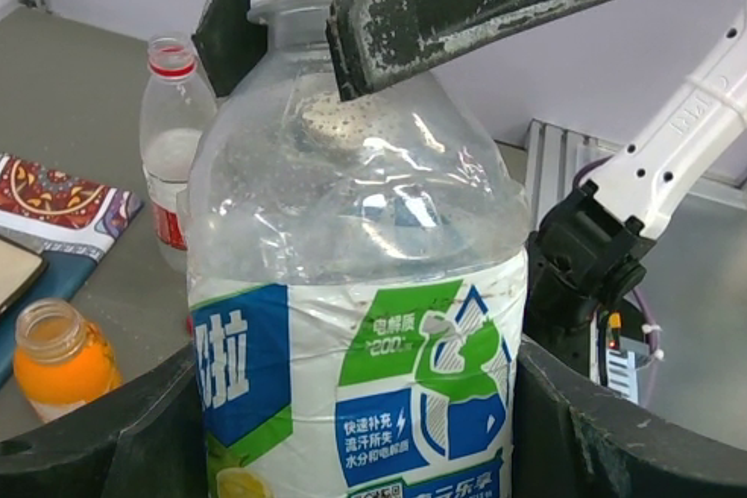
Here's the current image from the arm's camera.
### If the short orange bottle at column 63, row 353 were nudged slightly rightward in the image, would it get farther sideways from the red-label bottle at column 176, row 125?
no

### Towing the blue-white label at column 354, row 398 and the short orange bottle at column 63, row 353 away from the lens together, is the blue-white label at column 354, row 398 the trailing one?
yes

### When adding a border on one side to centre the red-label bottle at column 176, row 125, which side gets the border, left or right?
left

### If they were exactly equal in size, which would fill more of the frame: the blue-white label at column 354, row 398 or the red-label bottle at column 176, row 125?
the blue-white label

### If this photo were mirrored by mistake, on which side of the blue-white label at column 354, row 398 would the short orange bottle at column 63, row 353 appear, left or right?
right

